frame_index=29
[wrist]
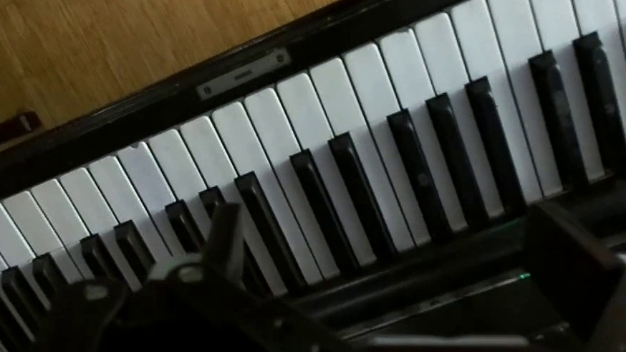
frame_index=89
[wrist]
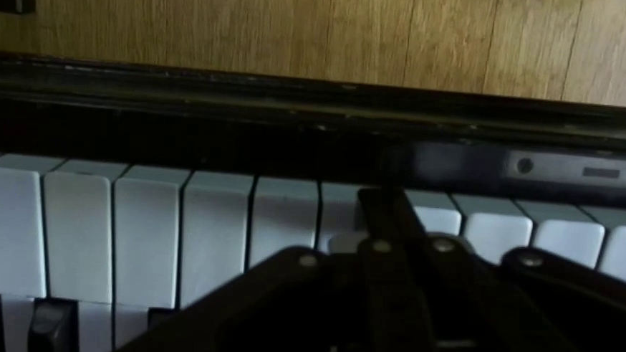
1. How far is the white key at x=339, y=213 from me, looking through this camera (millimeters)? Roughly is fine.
176 millimeters
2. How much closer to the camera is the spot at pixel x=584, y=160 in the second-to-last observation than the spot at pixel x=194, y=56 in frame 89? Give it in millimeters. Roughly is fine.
523 millimeters
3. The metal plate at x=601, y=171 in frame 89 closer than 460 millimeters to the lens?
yes
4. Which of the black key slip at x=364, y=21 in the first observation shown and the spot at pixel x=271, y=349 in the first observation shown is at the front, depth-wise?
the spot at pixel x=271, y=349 in the first observation shown
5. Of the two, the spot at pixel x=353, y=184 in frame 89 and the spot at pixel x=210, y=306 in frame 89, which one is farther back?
the spot at pixel x=353, y=184 in frame 89
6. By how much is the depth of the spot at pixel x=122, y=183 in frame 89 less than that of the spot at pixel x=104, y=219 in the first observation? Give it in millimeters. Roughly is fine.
196 millimeters
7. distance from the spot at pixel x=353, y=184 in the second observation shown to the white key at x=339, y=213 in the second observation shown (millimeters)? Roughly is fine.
19 millimeters
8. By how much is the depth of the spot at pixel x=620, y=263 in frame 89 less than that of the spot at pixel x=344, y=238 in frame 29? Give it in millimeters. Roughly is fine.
190 millimeters
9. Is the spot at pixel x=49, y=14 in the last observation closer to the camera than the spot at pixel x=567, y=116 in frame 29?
no
